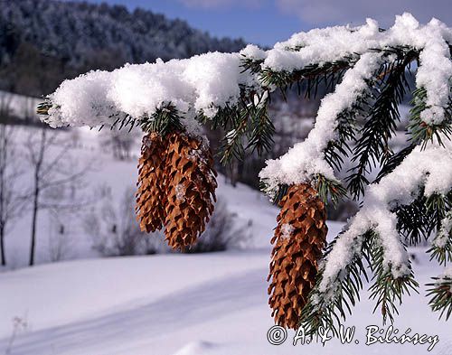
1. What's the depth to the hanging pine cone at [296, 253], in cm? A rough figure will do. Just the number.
49
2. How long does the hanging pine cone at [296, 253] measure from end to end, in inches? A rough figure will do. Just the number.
4
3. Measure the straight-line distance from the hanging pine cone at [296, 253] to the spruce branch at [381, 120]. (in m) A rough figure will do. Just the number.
0.15
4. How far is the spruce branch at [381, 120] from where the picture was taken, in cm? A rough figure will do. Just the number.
55
